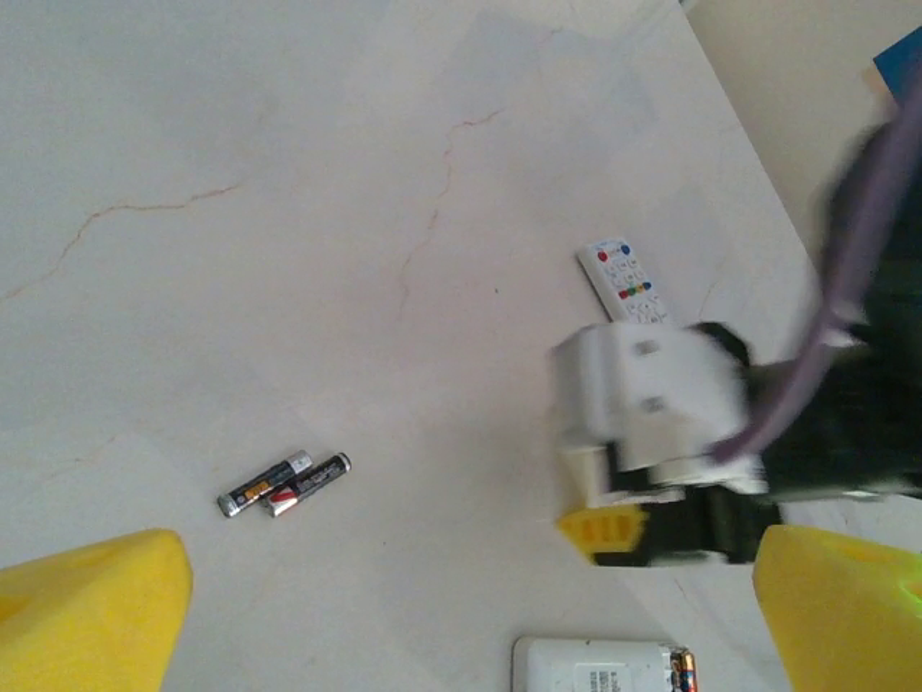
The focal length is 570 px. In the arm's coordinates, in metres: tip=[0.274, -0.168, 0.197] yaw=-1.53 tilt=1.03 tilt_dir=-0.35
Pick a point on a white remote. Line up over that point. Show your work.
White remote: at (598, 666)
Spot straight below the gripper: (236, 598)
Gap right in the picture ~ 0.184 m
Gap up in the picture ~ -0.030 m
Picture right, in the arm's axes = (cos(yaw), sin(yaw)) = (cos(-1.53), sin(-1.53)) = (0.041, -0.999)
Picture up, in the arm's axes = (-sin(yaw), cos(yaw)) = (0.999, 0.041)
Move = gap right * picture right + gap up * picture up = 0.184 * (0.041, -0.999) + (-0.030) * (0.999, 0.041) = (-0.022, -0.185) m
New position = tip + move = (0.274, -0.168) + (-0.022, -0.185) = (0.252, -0.353) m
Length of the move = sqrt((-0.022)**2 + (-0.185)**2) = 0.186 m
Lined up to begin with (within 0.02 m)? 0.186 >= 0.02, so no
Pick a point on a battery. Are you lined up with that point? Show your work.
Battery: at (683, 666)
Spot straight below the gripper: (236, 598)
Gap right in the picture ~ 0.251 m
Gap up in the picture ~ -0.032 m
Picture right, in the arm's axes = (cos(yaw), sin(yaw)) = (cos(-1.53), sin(-1.53)) = (0.041, -0.999)
Picture up, in the arm's axes = (-sin(yaw), cos(yaw)) = (0.999, 0.041)
Move = gap right * picture right + gap up * picture up = 0.251 * (0.041, -0.999) + (-0.032) * (0.999, 0.041) = (-0.022, -0.252) m
New position = tip + move = (0.274, -0.168) + (-0.022, -0.252) = (0.252, -0.420) m
Length of the move = sqrt((-0.022)**2 + (-0.252)**2) = 0.253 m
Lined up (within 0.02 m)? 0.253 >= 0.02, so no
